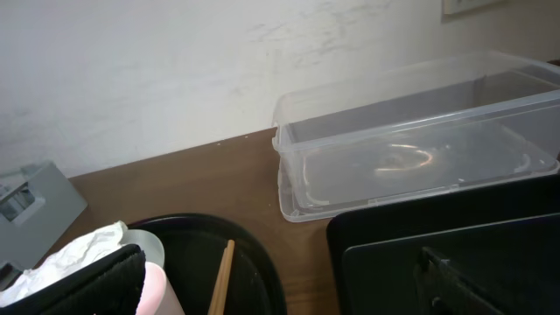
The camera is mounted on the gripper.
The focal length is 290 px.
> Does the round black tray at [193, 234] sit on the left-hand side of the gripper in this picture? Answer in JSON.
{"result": true}
